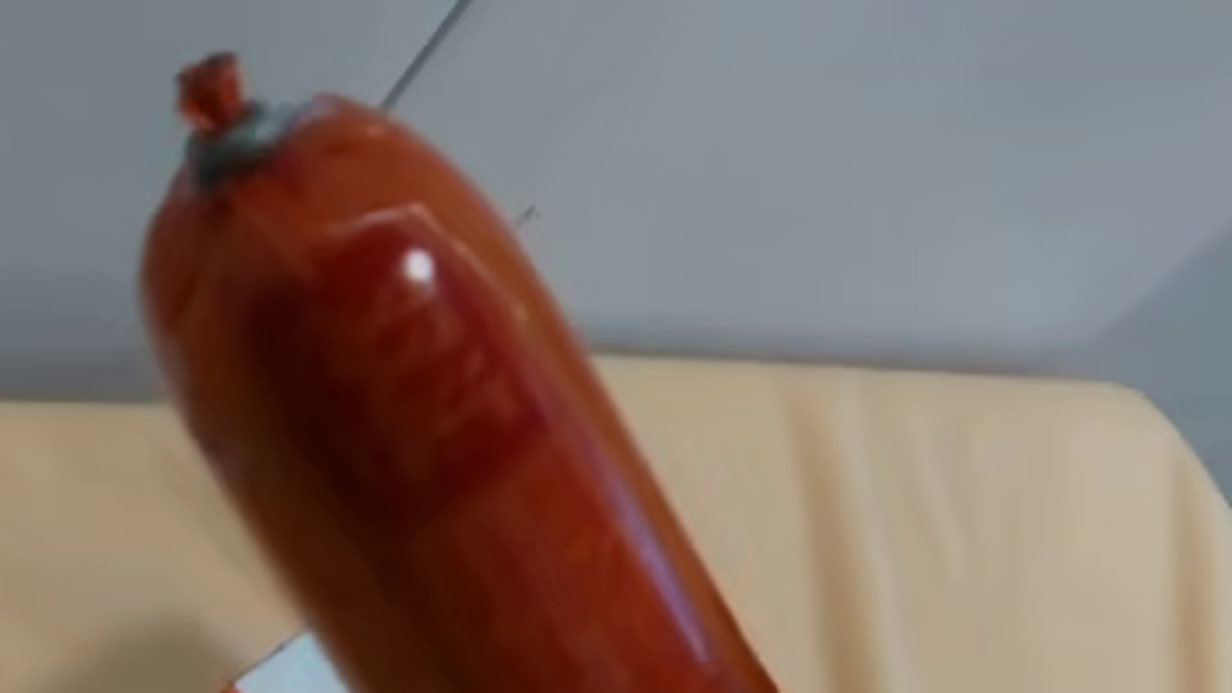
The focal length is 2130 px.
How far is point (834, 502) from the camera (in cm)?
72.0
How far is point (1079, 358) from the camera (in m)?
0.87
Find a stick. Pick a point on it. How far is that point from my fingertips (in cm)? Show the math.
Where the fingertips would meet: pixel (386, 659), depth ≈ 12.0 cm
Stick: pixel (484, 505), depth ≈ 14.6 cm
Ahead = object depth - fingertip depth = 14.6 - 12.0 = 2.6 cm
Right of the fingertips ≈ 0.8 cm
Down from the fingertips ≈ -0.4 cm
Straight-line distance = √(ahead² + right² + down²) = √(2.6² + 0.8² + (-0.4)²) = 2.7 cm
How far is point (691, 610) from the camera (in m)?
0.16
